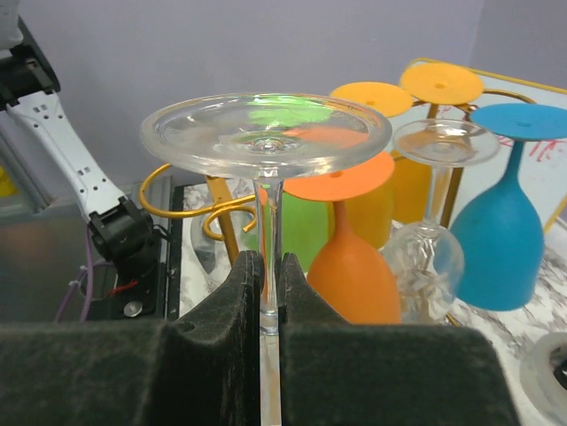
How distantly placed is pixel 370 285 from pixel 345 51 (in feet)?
2.09

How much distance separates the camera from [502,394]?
29 millimetres

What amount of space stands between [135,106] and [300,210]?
21.44 inches

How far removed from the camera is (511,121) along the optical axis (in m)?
0.26

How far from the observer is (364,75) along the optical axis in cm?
78.3

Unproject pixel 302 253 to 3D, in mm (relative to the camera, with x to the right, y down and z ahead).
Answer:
(17, 41, 375)

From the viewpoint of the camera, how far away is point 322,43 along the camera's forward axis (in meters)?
0.72

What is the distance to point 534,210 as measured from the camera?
0.954ft

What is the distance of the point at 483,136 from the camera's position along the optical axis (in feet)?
0.79

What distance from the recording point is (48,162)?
751 mm

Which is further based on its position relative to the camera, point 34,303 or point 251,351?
point 34,303

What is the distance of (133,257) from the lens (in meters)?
0.57

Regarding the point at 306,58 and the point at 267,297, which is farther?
the point at 306,58

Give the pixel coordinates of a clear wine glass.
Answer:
[266,133]

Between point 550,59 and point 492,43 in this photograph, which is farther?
point 492,43

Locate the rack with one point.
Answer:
[181, 213]

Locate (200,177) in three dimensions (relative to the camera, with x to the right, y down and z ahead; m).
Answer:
(-0.209, -0.094, 0.846)

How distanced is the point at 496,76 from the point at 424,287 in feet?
1.52

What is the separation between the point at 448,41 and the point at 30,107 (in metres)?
0.82
